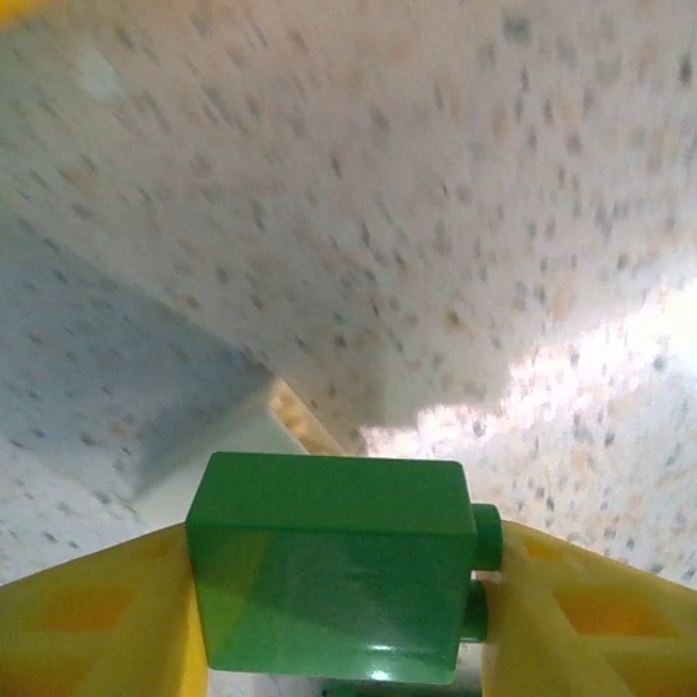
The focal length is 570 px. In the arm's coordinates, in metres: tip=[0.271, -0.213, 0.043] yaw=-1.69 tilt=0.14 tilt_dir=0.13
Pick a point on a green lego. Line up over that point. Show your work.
Green lego: at (330, 581)
Where the gripper would land: (344, 555)
Error right in the picture ≈ -0.002 m
Error up in the picture ≈ 0.007 m (as if seen from straight overhead; perspective puts the point's pixel below the landing spot)
Picture right, in the arm's axes = (cos(yaw), sin(yaw)) = (cos(-1.69), sin(-1.69)) = (-0.119, -0.993)
Picture up, in the arm's axes = (-sin(yaw), cos(yaw)) = (0.993, -0.119)
Move = error right * picture right + error up * picture up = -0.002 * (-0.119, -0.993) + 0.007 * (0.993, -0.119) = (0.007, 0.001) m
New position = tip + move = (0.271, -0.213) + (0.007, 0.001) = (0.278, -0.212) m
Distance to move = sqrt(0.007^2 + 0.001^2) = 0.007 m
Lined up before the move (within 0.02 m)? 0.007 < 0.02, so yes
